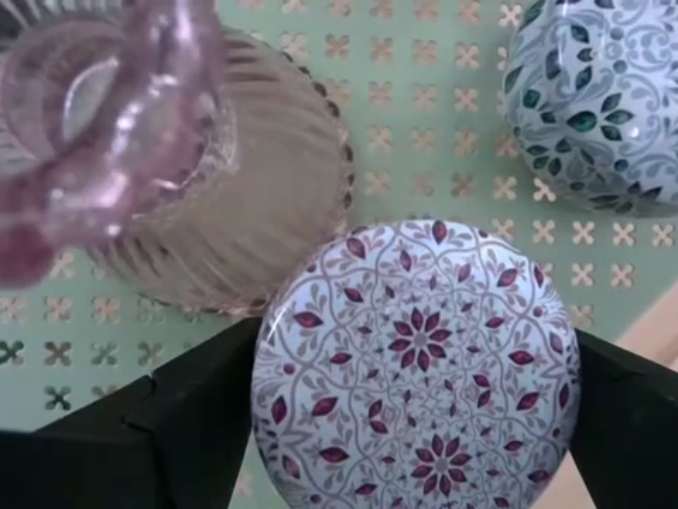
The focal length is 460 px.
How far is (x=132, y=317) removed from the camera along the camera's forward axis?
11.8 cm

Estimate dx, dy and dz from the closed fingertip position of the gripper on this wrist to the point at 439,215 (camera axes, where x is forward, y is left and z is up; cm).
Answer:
(0.9, -1.1, 3.0)

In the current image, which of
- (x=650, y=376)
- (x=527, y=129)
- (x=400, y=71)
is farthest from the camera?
(x=400, y=71)

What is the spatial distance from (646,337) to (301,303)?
0.264 meters

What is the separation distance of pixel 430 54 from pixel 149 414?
0.338ft

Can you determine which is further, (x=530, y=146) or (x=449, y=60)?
(x=449, y=60)

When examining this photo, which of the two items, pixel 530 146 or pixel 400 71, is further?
pixel 400 71

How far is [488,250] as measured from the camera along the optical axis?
82mm

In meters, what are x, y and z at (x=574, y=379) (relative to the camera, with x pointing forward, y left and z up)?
(0.084, -0.045, -0.024)

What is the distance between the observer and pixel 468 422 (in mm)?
81

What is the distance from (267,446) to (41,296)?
76 millimetres

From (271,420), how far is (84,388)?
6.7 cm

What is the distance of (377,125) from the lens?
0.383 ft

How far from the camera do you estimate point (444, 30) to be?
0.381 feet

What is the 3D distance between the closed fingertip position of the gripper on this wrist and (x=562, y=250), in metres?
0.050

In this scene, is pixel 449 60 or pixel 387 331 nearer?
pixel 387 331

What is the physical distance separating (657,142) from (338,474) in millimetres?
81

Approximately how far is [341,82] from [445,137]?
0.099 feet

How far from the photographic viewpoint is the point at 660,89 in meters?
0.076

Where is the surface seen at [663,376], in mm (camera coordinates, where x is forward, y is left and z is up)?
(72, -54, -20)

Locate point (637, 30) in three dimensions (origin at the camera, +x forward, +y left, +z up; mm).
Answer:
(76, -52, 39)

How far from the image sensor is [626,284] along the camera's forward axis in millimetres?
119

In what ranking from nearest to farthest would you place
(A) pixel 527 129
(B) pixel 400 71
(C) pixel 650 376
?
1. (C) pixel 650 376
2. (A) pixel 527 129
3. (B) pixel 400 71

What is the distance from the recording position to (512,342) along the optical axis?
0.081 metres

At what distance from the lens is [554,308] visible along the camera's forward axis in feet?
0.272

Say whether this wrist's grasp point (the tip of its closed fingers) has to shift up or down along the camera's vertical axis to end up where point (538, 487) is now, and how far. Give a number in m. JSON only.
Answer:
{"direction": "down", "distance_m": 0.023}

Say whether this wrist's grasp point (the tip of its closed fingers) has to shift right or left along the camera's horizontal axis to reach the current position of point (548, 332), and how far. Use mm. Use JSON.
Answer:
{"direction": "right", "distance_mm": 23}
